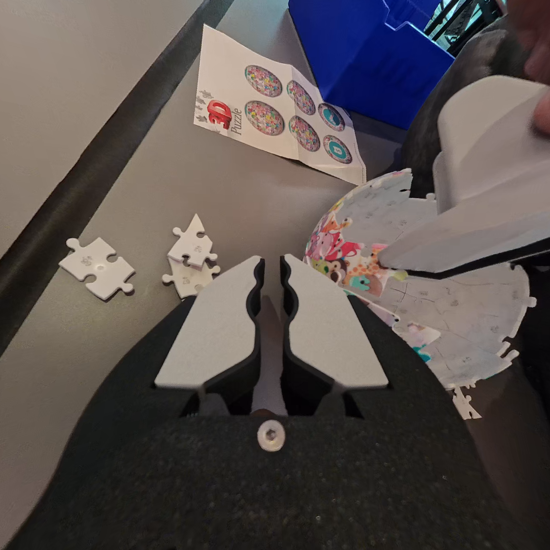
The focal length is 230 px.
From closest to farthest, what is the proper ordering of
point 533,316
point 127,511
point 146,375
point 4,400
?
point 127,511 < point 146,375 < point 4,400 < point 533,316

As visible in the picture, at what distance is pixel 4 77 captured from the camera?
14.5 cm

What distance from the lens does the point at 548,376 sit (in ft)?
1.072

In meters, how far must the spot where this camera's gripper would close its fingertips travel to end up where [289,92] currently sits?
0.247

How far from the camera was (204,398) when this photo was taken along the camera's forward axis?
59 millimetres

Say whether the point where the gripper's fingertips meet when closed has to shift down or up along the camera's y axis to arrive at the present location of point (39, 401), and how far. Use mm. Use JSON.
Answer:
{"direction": "down", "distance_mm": 70}

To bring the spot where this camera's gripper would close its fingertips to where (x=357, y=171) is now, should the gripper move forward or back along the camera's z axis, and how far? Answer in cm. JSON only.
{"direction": "forward", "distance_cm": 15.1}

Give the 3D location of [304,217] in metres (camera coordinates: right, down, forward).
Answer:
(0.029, -0.057, 0.228)

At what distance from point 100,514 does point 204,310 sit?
5.5 centimetres

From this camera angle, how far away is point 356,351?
0.072 m

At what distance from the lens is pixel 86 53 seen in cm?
17.6

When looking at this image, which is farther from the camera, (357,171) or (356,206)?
(357,171)

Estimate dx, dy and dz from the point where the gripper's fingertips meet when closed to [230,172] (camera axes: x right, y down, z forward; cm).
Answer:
(-3.8, -8.1, 6.0)

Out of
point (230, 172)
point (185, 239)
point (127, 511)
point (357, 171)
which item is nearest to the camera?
point (127, 511)

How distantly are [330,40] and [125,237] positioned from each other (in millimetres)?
342

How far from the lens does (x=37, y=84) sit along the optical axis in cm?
15.3

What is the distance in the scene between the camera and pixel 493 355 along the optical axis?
0.121m

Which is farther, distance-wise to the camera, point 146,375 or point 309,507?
point 146,375

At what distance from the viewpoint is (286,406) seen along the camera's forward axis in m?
0.162

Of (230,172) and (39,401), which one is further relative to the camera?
(230,172)

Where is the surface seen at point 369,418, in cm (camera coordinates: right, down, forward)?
(2.3, 3.4, 5.5)

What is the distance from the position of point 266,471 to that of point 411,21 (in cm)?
67.1

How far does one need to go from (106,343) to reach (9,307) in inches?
1.81

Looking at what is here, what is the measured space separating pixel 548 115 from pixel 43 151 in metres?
0.235

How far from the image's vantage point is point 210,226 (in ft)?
0.585

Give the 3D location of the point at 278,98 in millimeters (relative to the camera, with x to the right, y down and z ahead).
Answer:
(3, -204, 266)

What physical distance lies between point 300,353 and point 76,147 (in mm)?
193
